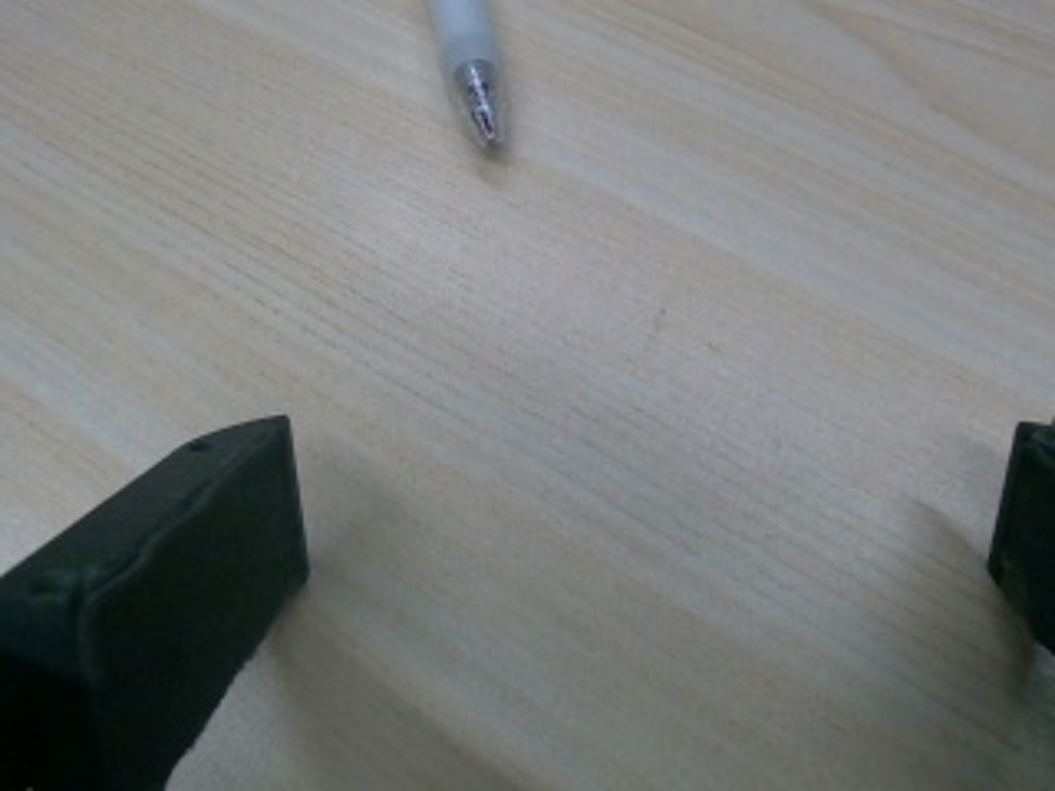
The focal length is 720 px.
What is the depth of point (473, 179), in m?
0.13
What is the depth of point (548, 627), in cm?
9.6
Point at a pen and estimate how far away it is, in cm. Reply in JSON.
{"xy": [473, 41], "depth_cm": 13.1}
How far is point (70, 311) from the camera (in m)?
0.12
